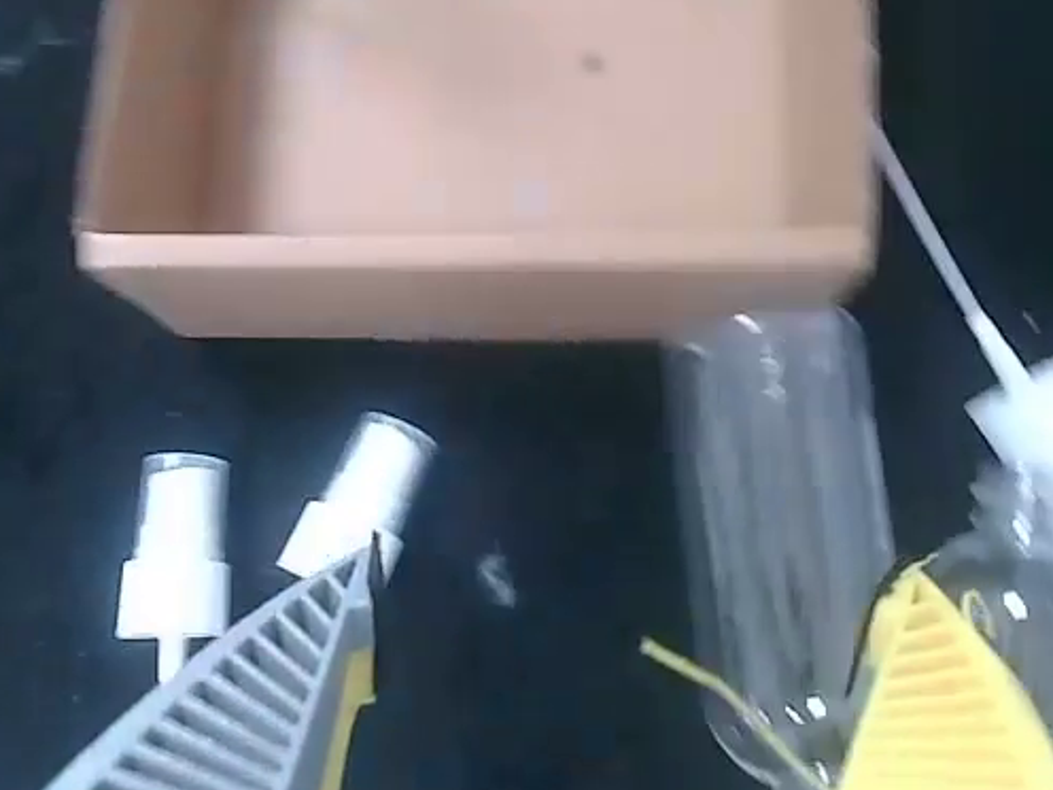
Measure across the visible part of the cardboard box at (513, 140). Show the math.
Actual size ≈ 16.3 cm
Edges: (88, 140), (865, 140)
Size in the image = 865 - 88 = 777 px
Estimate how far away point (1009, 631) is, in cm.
21.2
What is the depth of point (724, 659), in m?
0.22
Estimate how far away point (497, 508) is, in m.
0.24
